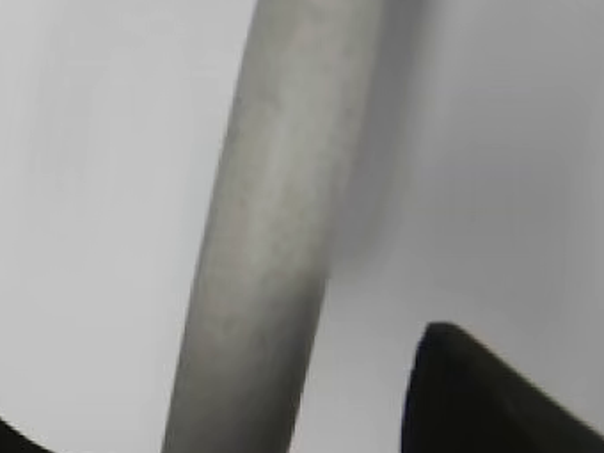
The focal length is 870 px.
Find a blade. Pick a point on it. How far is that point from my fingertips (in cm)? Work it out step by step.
Where the fingertips would meet: pixel (184, 400), depth ≈ 12.1 cm
Blade: pixel (270, 217), depth ≈ 11.4 cm
Ahead = object depth - fingertip depth = 11.4 - 12.1 = -0.7 cm
Right of the fingertips ≈ 1.1 cm
Down from the fingertips ≈ -2.6 cm
Total distance = √(ahead² + right² + down²) = √((-0.7)² + 1.1² + (-2.6)²) = 2.9 cm
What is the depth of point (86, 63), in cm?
25.4
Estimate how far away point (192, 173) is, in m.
0.264
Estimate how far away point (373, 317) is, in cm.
27.8
